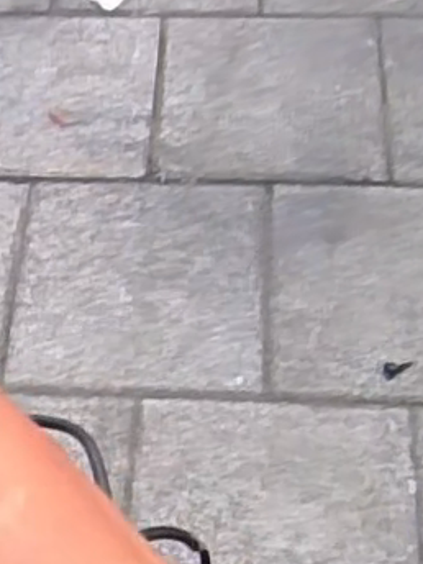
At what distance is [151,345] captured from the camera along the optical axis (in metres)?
0.925

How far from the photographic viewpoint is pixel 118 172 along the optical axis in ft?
3.409

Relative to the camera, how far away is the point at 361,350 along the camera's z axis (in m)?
0.917

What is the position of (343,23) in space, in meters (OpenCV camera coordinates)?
(0.150, -0.294, 1.151)

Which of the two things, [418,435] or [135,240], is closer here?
[418,435]

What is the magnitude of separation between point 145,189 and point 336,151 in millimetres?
203

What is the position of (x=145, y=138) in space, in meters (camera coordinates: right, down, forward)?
(-0.071, -0.152, 1.060)

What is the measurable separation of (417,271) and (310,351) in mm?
135

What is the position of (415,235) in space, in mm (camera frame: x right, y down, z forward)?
(200, -45, 978)

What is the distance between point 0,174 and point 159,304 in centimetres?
23.7

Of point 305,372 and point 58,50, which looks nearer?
point 305,372

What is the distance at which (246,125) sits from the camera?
3.520ft

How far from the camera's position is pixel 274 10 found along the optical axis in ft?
3.819

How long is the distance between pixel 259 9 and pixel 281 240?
0.330 metres

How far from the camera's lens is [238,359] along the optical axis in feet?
2.992

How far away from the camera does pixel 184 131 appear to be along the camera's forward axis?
1067 millimetres

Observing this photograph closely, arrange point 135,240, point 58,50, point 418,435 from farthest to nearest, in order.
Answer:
1. point 58,50
2. point 135,240
3. point 418,435

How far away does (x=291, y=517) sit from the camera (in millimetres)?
845

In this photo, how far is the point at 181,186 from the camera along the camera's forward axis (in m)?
1.028

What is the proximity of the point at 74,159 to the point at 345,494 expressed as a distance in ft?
1.482

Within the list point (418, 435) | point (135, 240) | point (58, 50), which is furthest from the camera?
point (58, 50)

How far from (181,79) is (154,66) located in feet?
0.118

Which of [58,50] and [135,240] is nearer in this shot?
[135,240]
